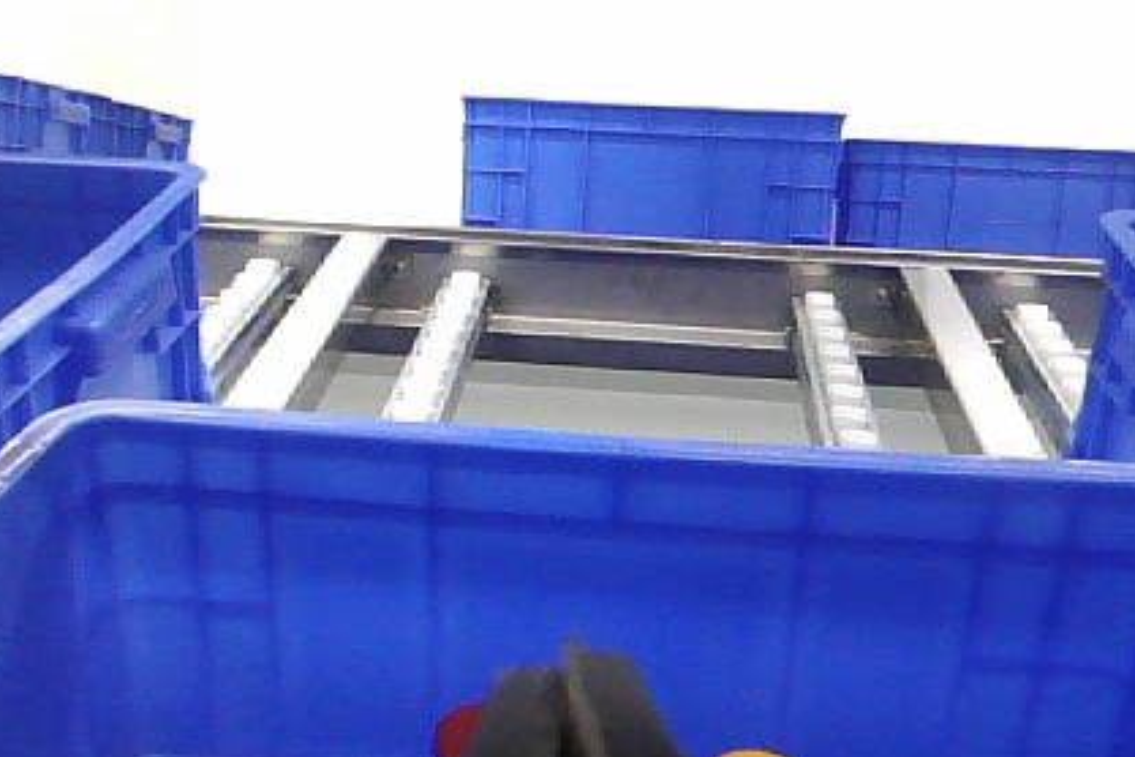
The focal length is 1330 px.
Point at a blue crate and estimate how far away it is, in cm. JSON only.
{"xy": [551, 167], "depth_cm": 139.1}
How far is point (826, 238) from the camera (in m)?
1.387
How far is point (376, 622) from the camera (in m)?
0.511
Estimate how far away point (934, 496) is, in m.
0.465
